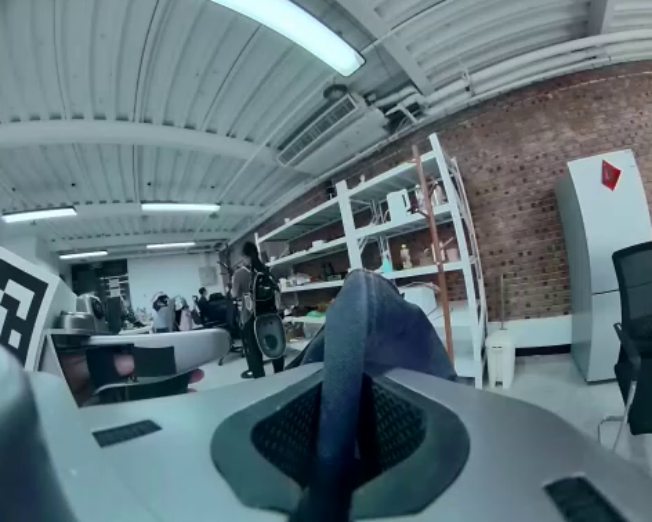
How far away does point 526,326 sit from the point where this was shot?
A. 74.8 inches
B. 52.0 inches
B
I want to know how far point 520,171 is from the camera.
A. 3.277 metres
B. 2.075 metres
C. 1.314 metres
C
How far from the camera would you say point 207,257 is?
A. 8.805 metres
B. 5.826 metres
B
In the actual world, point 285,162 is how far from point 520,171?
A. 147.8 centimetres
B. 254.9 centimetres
B
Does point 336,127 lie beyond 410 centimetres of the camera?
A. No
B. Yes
A
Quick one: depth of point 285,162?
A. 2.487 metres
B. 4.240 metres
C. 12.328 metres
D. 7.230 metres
A
